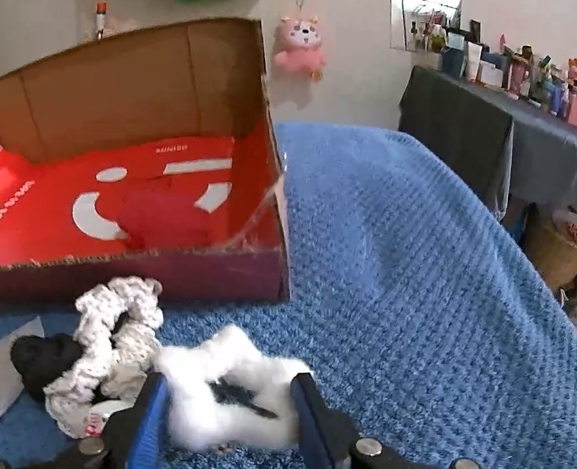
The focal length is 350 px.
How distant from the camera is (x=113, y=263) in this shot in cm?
13.7

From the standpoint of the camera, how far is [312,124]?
0.429 meters

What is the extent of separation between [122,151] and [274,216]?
0.295 metres

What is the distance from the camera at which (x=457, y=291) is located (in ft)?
0.614

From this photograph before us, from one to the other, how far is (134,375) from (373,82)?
4.364ft

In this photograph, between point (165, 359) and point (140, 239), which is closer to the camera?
point (165, 359)

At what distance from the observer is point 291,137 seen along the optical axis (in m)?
0.386

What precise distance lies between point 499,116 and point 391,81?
64.2 cm

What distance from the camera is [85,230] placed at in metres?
0.221

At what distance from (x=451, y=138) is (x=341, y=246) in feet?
2.895

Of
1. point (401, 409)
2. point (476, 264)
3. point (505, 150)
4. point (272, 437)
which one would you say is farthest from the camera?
point (505, 150)

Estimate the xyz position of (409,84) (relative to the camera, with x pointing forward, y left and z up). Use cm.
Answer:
(118.5, -47.9, 58.6)

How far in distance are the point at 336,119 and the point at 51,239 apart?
123.0 centimetres

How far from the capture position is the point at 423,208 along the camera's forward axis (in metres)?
0.263

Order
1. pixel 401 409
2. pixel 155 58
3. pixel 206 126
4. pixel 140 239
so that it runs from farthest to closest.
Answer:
pixel 206 126, pixel 155 58, pixel 140 239, pixel 401 409

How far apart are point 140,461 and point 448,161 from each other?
106.3cm

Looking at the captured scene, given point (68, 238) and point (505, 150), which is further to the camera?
point (505, 150)

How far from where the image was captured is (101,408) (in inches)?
3.92

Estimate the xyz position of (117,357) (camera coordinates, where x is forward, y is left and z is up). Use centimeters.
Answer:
(11.6, 6.6, -4.7)

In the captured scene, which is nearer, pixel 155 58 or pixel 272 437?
pixel 272 437

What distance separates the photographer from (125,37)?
0.963 feet

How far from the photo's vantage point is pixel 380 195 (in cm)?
27.5

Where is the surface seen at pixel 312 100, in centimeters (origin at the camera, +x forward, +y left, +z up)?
(125.4, -10.8, 51.5)
